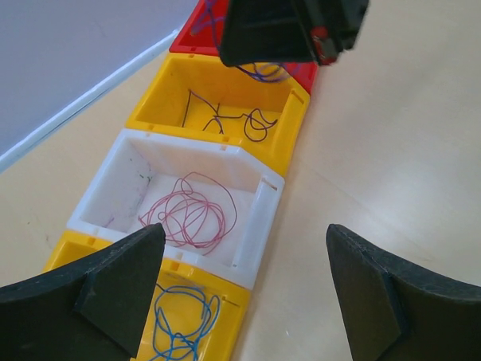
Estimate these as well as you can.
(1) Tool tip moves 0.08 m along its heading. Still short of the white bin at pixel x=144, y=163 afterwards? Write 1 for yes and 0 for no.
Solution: 1
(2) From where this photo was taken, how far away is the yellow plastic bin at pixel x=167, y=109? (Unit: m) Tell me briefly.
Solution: Somewhere near 0.390 m.
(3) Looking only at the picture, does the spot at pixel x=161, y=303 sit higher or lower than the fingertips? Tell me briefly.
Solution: In the picture, the spot at pixel x=161, y=303 appears lower than the fingertips.
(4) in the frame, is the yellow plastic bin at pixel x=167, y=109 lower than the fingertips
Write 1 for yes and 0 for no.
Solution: 0.
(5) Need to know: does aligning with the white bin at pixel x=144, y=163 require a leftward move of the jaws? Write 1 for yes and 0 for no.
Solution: 1
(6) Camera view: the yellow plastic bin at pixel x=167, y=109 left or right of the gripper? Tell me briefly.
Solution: That's left.
